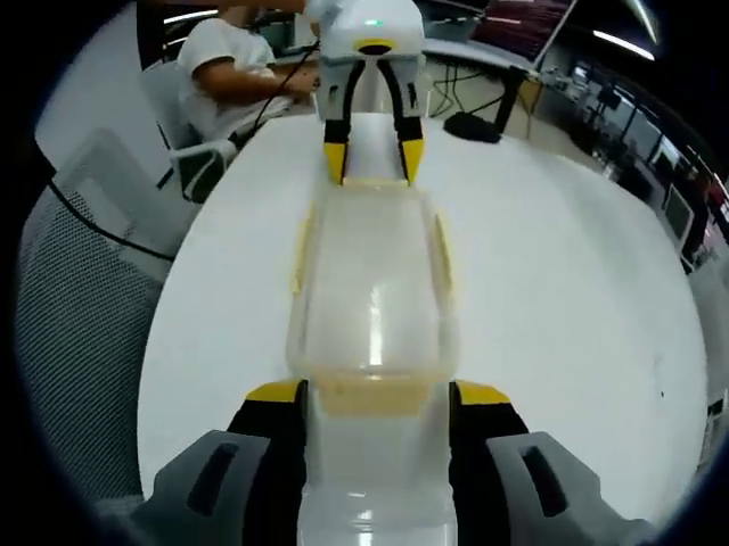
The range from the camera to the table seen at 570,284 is 7.1in.
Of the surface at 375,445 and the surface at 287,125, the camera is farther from the surface at 287,125.
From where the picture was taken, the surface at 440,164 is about 10.4in away.
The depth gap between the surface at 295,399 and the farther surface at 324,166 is 6.4in.
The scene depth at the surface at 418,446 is 4.6in.
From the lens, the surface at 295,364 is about 5.5in away.
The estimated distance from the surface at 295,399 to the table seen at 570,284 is 9.8in.
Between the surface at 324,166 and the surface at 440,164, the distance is 5.4in.
